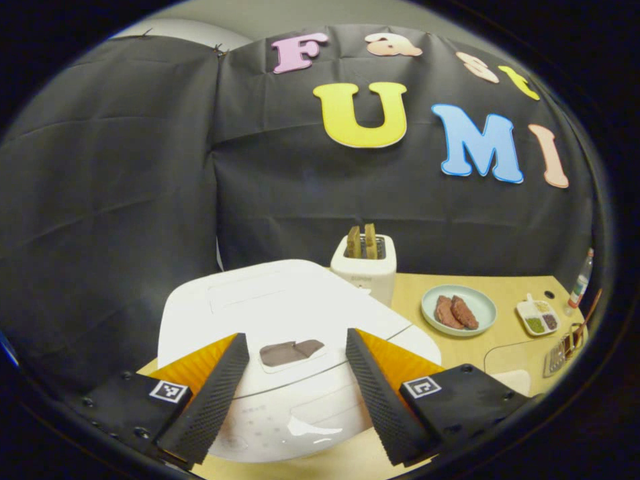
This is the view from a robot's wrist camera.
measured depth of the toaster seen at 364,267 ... 415 millimetres
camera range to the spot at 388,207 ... 729 millimetres
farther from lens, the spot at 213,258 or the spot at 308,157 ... the spot at 213,258
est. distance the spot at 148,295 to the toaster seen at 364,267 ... 833 millimetres
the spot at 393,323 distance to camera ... 187 millimetres
